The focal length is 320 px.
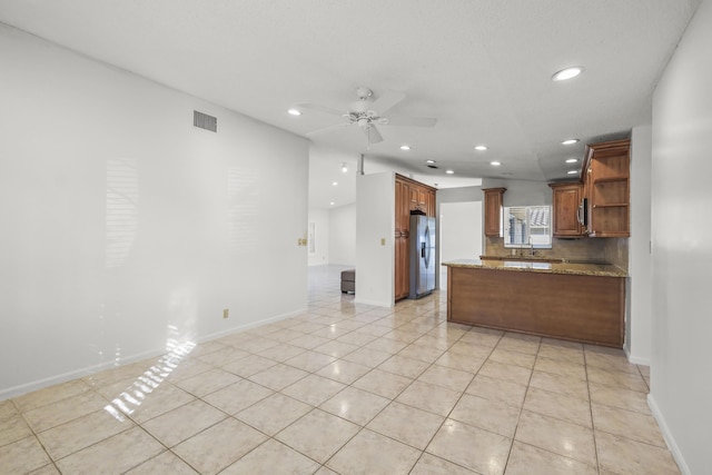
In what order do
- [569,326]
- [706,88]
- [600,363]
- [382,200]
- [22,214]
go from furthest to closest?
1. [382,200]
2. [569,326]
3. [600,363]
4. [22,214]
5. [706,88]

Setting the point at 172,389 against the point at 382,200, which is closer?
the point at 172,389

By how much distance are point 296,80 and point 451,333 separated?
3607 mm

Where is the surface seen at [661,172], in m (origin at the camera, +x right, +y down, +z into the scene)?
(2.23, -0.47, 2.31)

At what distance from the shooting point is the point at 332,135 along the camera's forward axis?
4.73 metres

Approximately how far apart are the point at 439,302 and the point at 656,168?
436cm

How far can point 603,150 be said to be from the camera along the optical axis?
3682 millimetres

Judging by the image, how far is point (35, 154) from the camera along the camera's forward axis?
2586 millimetres

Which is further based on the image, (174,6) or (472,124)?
(472,124)

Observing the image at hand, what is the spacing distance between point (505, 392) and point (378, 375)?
1.10 m

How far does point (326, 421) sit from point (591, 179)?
407cm

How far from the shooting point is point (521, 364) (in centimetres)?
330

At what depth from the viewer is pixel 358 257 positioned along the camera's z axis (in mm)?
6172

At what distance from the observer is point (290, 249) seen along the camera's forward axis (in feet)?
16.2

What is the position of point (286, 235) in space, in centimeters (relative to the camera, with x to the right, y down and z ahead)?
(-107, -3, 486)

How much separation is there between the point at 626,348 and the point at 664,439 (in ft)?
6.13

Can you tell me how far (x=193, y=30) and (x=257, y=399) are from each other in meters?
2.87

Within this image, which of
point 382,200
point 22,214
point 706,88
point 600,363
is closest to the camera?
point 706,88

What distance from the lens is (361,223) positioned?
6168 millimetres

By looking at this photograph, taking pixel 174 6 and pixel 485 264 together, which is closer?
pixel 174 6

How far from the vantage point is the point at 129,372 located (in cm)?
299

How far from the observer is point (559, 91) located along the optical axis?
2.83m

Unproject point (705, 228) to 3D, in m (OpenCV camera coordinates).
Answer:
(1.77, -0.05, 1.61)
